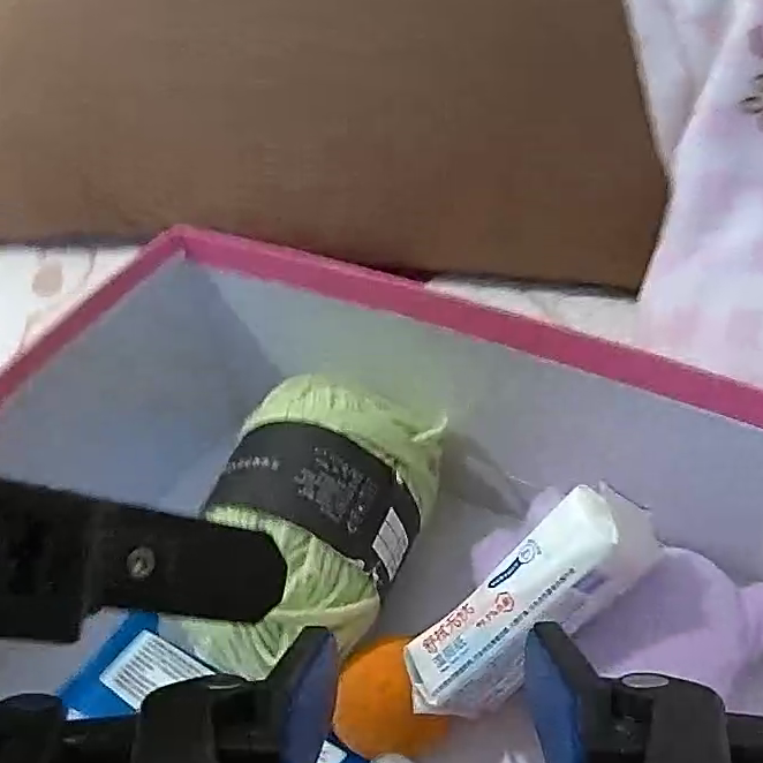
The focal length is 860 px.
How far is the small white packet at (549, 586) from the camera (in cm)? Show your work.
Real size ≈ 8.8 cm
Endpoints: (418, 709), (635, 506)
Size in pixels = √((635 − 418)² + (709 − 506)²) = 297 px
Distance = focal length × real size ÷ size in pixels = 860 × 8.8 ÷ 297 = 25.5 cm
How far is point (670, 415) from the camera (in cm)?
25.3
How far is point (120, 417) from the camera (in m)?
0.330
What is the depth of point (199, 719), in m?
0.096
